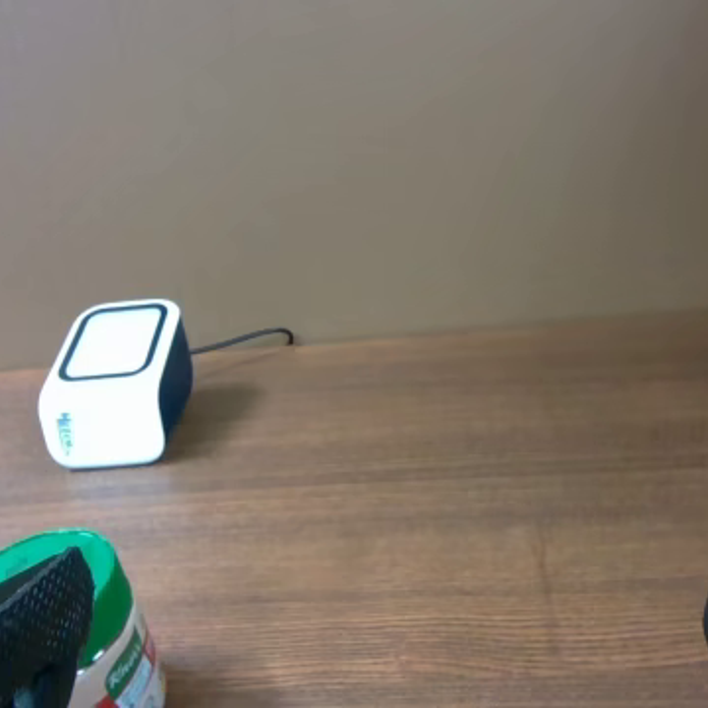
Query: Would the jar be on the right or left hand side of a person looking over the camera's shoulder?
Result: left
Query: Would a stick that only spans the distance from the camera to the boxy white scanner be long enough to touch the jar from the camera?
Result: yes
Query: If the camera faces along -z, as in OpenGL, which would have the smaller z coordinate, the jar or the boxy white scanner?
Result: the boxy white scanner
